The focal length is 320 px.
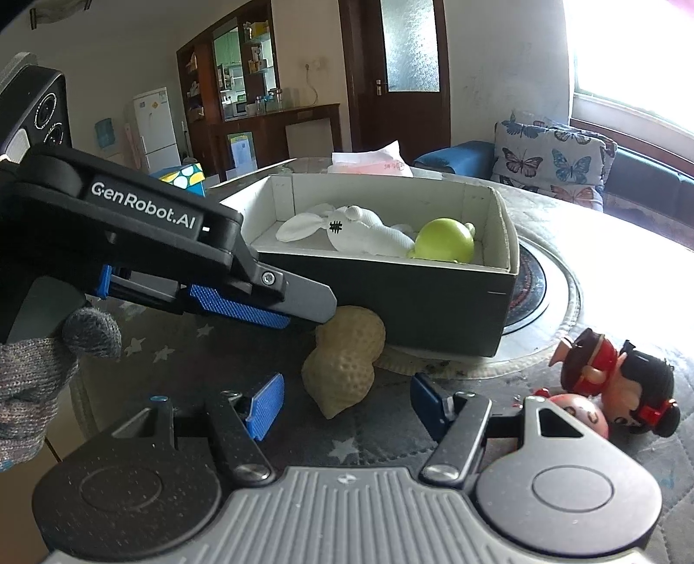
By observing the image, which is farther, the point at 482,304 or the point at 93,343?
the point at 482,304

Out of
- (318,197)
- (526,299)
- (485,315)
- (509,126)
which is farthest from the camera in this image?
(509,126)

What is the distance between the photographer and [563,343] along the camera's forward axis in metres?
0.162

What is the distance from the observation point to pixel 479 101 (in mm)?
1583

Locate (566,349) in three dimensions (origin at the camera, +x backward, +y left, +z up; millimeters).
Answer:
(-160, -132, -29)

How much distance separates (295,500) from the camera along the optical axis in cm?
4.9

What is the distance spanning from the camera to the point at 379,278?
20.2 centimetres

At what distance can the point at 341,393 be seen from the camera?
17.3cm

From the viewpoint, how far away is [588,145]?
3.561ft

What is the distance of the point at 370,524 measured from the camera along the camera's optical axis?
0.043 m

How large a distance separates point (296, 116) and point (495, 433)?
2.446 m

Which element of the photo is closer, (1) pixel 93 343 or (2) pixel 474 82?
(1) pixel 93 343

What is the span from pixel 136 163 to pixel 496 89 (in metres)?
4.249

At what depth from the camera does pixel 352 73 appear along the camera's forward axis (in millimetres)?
2014

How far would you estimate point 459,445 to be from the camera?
0.066 metres

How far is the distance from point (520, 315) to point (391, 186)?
0.202 meters

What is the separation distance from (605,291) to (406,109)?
235.3 centimetres

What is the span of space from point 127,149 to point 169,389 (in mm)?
4651

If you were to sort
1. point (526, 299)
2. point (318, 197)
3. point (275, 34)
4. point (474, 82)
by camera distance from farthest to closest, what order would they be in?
point (275, 34), point (474, 82), point (318, 197), point (526, 299)

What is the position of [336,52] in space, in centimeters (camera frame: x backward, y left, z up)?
(-196.7, 9.2, 193.3)

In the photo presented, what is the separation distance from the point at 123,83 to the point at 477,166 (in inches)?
177.00

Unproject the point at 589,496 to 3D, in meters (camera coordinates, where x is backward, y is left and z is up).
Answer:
(-0.040, -0.046, -0.037)

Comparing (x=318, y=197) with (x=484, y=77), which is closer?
(x=318, y=197)
